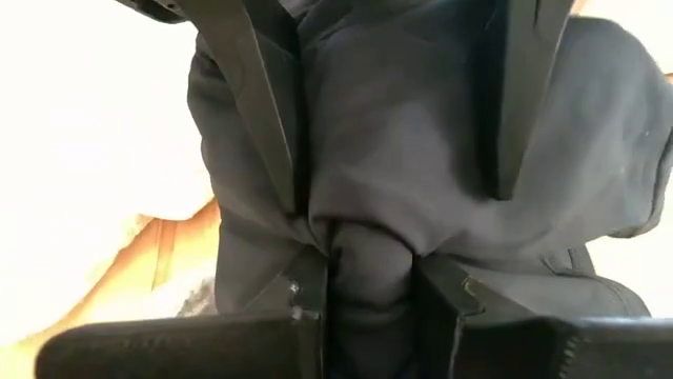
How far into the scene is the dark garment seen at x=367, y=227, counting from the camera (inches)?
3.5 inches
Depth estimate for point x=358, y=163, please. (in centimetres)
9.2 centimetres
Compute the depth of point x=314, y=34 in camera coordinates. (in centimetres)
10.9 centimetres
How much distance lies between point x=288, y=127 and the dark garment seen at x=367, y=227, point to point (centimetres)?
3.4 centimetres
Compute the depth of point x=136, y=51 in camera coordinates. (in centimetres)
23.0 centimetres
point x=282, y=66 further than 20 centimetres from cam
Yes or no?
no
